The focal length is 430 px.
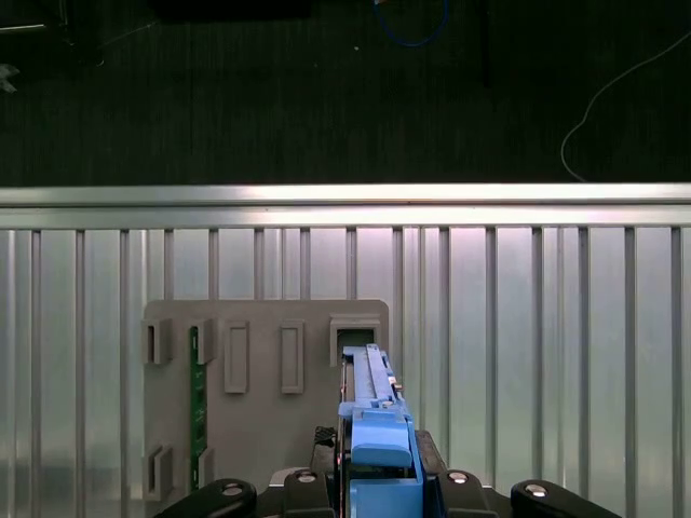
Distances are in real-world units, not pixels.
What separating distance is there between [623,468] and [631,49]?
1.249m

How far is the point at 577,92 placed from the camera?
117.3 centimetres

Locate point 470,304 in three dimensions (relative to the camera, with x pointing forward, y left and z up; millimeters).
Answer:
(366, -107, -35)

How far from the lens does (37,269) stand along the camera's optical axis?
14.61 inches

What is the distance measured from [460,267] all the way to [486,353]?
7.8 centimetres

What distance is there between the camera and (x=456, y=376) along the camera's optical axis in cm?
36.7

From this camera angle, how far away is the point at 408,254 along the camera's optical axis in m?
0.367

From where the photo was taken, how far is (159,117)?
3.925ft

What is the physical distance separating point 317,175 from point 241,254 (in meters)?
0.854

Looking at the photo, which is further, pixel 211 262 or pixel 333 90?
pixel 333 90

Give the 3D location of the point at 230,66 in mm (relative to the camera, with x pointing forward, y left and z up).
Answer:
(1192, 323, 556)

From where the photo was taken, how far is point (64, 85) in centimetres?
120.0

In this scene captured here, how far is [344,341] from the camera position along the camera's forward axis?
35.1cm

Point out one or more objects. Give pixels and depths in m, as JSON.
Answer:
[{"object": "thin green board", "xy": [199, 399], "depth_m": 0.347}]

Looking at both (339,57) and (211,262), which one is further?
(339,57)

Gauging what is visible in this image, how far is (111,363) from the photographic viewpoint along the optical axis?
370 millimetres

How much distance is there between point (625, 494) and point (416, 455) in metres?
0.362
